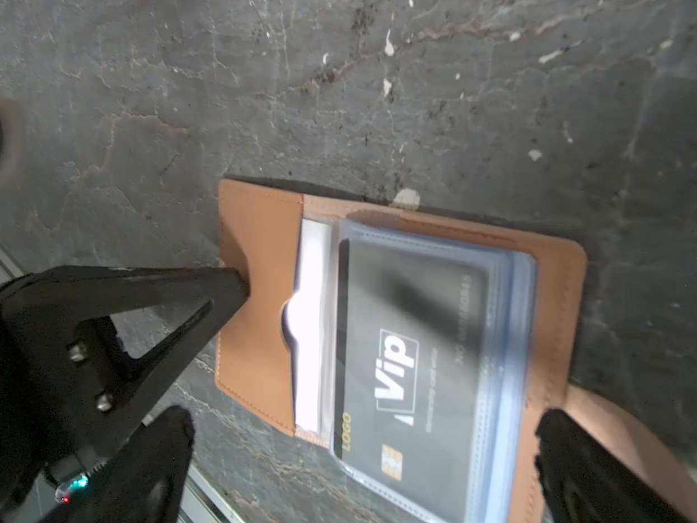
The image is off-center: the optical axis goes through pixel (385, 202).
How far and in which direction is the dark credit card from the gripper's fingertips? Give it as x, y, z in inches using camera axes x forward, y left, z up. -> (1.3, -0.6, 0.9)
